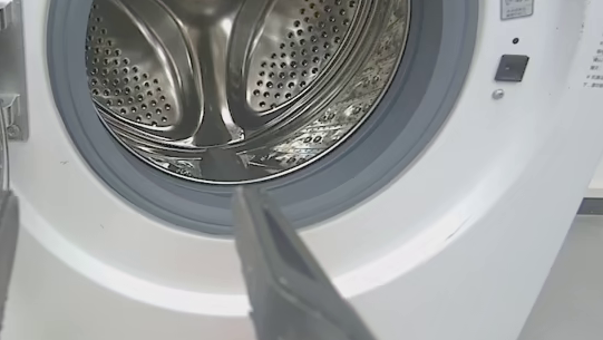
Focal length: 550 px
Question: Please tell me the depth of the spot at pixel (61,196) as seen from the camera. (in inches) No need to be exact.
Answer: ~18 in.

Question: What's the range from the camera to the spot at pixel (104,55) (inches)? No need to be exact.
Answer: ~30 in.

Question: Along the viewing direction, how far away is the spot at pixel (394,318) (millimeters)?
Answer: ~585 mm.

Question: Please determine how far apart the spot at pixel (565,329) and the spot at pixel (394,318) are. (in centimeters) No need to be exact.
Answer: ~56 cm.

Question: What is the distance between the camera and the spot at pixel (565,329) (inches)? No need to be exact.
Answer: ~40 in.

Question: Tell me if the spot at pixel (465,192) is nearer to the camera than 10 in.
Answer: No.

